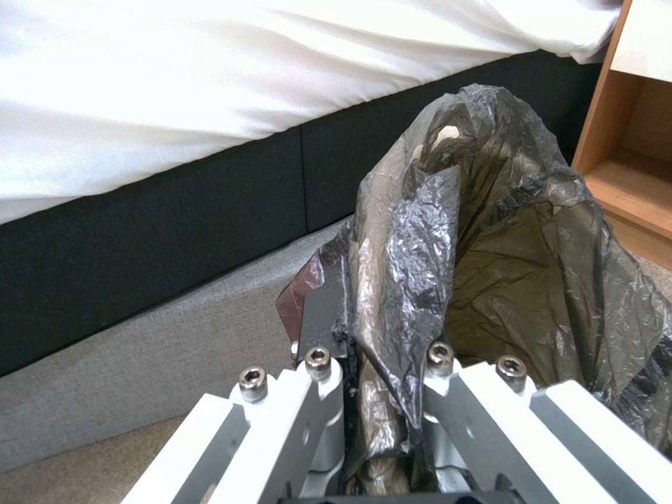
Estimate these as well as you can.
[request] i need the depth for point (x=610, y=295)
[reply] 18.2 cm
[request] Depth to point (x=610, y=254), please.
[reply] 18.2 cm
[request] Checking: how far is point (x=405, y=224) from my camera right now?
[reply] 12.6 cm
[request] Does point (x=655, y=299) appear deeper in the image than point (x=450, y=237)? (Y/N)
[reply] Y
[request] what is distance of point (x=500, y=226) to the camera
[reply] 18.5 cm
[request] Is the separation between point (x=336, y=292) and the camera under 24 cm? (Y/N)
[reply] Y
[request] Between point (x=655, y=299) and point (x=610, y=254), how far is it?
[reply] 2.9 cm
